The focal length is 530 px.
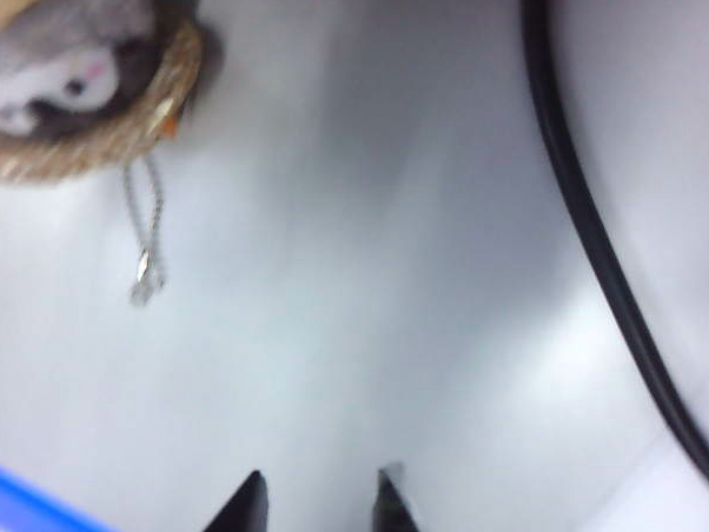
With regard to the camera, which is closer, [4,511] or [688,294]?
[688,294]

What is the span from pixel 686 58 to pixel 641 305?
69 millimetres

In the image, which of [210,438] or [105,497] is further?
[105,497]

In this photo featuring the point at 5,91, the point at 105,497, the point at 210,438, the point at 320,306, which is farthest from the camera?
the point at 105,497

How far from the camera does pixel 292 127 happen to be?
17.7 centimetres

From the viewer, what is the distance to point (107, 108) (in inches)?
5.94

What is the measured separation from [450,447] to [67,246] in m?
0.168

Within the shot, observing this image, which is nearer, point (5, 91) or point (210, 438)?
point (5, 91)

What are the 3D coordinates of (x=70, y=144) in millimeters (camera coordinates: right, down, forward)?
(-80, -34, 153)

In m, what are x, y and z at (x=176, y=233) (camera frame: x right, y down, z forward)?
(-0.066, -0.012, 0.202)

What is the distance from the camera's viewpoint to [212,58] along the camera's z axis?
18.0cm

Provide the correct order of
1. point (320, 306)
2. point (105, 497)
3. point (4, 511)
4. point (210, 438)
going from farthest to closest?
point (4, 511)
point (105, 497)
point (210, 438)
point (320, 306)

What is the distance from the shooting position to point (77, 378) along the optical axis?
0.235 metres

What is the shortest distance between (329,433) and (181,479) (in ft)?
0.246

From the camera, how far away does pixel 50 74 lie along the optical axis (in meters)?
0.139

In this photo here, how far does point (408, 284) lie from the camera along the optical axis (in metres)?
0.178

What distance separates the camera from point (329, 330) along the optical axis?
0.192m

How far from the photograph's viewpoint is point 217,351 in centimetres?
20.9

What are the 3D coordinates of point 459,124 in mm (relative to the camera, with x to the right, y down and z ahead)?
(32, -43, 160)

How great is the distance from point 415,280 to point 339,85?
6.7 centimetres

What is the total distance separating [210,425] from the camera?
21.9 cm

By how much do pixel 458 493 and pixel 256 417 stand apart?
0.081m

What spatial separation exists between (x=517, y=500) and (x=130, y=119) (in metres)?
0.174
